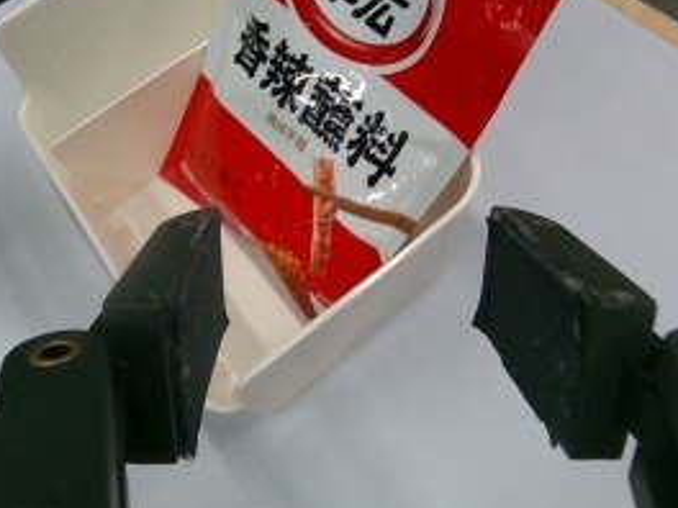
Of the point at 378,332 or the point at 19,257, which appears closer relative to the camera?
the point at 378,332

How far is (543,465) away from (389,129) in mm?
155

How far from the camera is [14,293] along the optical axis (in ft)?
1.038

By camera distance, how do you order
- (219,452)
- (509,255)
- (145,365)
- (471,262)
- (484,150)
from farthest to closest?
(484,150) > (471,262) > (219,452) > (509,255) > (145,365)

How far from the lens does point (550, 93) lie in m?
0.321

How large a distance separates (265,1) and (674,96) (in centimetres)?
22.8

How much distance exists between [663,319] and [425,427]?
12.0cm

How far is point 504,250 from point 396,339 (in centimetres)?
18.4

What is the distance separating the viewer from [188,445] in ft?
0.252

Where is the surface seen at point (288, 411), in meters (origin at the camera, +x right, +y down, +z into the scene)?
(-0.024, 0.074, 0.266)

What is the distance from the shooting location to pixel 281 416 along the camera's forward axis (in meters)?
0.265

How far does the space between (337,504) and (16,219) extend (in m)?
0.254

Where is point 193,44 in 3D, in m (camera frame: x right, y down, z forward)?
(-0.092, -0.133, 0.346)

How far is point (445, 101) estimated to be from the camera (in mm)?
207

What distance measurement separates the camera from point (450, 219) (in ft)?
0.653

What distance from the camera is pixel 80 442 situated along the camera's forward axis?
0.055 m

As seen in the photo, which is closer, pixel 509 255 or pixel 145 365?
pixel 145 365

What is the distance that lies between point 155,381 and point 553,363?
5.5 centimetres

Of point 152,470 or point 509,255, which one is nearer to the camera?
point 509,255

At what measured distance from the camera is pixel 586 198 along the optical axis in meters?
0.290

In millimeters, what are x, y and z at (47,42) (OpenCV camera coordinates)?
(-159, -115, 293)

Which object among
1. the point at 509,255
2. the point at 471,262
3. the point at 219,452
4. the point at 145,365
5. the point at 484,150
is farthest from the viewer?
the point at 484,150

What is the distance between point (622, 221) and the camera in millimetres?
282
